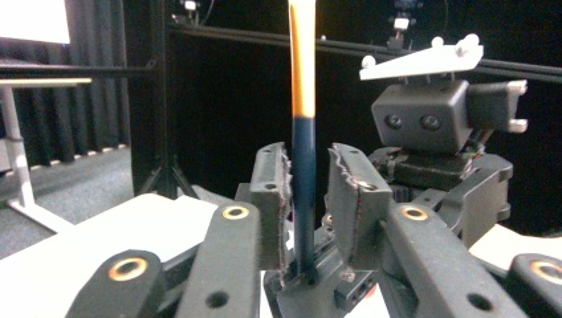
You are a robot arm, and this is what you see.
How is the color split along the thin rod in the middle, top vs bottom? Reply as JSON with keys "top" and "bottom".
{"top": "orange-yellow", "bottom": "dark blue"}
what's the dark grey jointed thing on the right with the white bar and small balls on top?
another robot arm
How far from the camera would you say the spot located at 302,80 is? Answer in cm. Digits only.
9.1
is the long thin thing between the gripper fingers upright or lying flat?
upright
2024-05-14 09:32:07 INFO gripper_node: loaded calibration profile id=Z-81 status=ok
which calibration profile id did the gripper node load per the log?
The gripper node loaded calibration profile Z-81.
